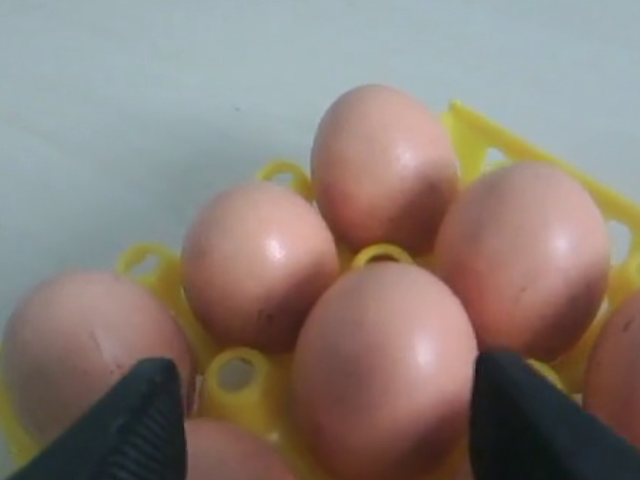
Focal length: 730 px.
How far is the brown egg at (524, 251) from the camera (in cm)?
17.4
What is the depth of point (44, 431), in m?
0.17
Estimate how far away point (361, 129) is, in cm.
19.7
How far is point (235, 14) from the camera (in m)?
0.39
